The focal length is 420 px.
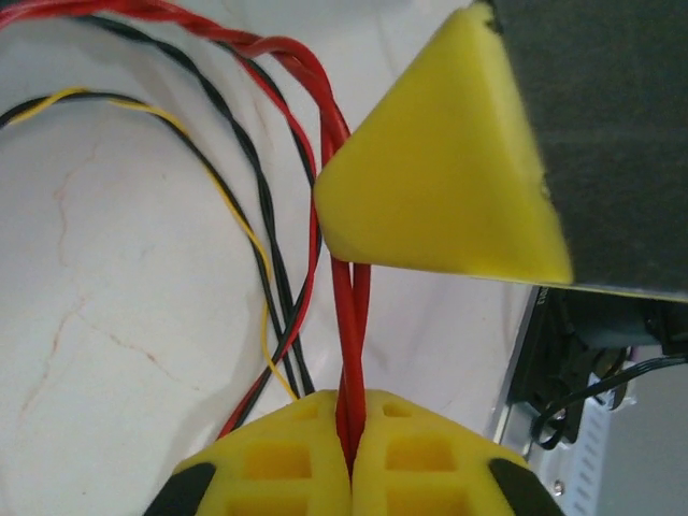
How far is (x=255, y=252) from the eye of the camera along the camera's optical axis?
0.208 m

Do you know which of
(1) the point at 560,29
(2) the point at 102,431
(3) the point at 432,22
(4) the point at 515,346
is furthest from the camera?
(3) the point at 432,22

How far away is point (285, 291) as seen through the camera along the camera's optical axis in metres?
0.212

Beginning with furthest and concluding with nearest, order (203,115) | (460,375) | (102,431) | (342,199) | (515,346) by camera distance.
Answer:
(515,346) > (460,375) > (203,115) > (102,431) > (342,199)

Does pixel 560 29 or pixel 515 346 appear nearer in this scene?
pixel 560 29

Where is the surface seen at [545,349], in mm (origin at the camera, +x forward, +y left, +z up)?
(307, -147, -68)

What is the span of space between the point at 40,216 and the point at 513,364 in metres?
0.288

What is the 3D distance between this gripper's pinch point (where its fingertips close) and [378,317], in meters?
0.149

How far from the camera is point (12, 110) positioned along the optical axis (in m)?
0.164

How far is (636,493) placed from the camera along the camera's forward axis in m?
0.348

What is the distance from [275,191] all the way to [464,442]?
176 mm

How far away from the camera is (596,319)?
0.300m

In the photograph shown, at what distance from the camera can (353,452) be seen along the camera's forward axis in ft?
0.230

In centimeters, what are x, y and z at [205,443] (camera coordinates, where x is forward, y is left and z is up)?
(17.8, 5.9, -7.9)

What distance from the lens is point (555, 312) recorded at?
31.9 cm

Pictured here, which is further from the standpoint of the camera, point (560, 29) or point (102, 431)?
point (102, 431)

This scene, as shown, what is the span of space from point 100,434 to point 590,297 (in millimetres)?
307

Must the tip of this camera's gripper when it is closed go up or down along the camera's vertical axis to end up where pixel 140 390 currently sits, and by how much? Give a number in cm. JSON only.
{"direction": "down", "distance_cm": 1.9}

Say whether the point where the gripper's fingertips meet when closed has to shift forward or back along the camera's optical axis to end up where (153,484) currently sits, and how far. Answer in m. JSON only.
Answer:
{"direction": "forward", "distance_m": 0.071}

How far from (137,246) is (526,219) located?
172 millimetres

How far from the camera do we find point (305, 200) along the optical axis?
0.232 meters

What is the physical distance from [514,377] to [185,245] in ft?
0.766

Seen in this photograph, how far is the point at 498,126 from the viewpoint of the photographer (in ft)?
0.153

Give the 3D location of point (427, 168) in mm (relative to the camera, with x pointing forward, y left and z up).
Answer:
(54, -10, 11)

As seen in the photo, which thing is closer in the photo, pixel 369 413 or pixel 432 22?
pixel 369 413

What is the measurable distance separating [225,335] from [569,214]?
17.1cm

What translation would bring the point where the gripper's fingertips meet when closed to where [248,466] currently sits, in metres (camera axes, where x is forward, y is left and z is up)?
(-0.029, 0.016, 0.003)
